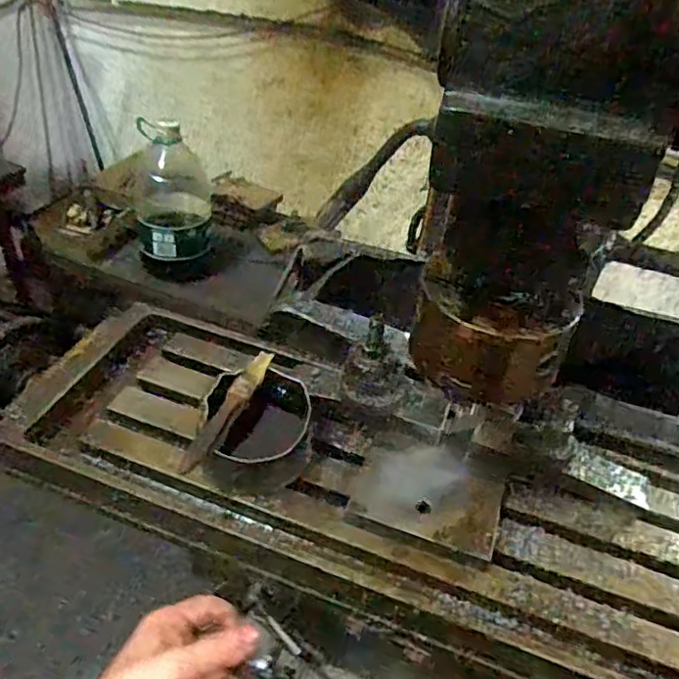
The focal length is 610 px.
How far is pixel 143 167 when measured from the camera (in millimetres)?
1609

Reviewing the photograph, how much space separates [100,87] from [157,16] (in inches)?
12.48

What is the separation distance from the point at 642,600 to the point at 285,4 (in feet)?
5.355

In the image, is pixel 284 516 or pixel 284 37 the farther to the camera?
pixel 284 37

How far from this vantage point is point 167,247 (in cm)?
146.4

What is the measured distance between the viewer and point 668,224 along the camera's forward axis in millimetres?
1555

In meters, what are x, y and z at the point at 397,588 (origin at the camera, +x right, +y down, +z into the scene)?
(0.048, 0.207, 0.507)

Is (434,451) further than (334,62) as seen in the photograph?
No

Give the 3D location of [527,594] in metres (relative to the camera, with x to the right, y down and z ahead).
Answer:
(0.156, 0.212, 0.506)

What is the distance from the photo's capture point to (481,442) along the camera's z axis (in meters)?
0.583

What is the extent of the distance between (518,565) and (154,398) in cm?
40.2

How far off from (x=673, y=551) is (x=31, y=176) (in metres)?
2.195

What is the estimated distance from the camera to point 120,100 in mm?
2075

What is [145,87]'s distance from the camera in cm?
202.8

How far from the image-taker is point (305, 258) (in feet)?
2.873

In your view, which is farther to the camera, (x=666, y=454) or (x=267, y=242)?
(x=267, y=242)

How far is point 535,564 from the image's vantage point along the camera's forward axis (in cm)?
52.4

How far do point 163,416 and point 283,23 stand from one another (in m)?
1.383

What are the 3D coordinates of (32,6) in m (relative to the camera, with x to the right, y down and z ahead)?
(-0.948, -1.030, 1.883)

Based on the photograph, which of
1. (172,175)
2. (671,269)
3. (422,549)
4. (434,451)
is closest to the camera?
(671,269)

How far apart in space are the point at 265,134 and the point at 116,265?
599mm

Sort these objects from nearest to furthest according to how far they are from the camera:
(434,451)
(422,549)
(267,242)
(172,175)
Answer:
1. (422,549)
2. (434,451)
3. (172,175)
4. (267,242)

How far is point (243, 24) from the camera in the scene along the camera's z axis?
5.616 feet
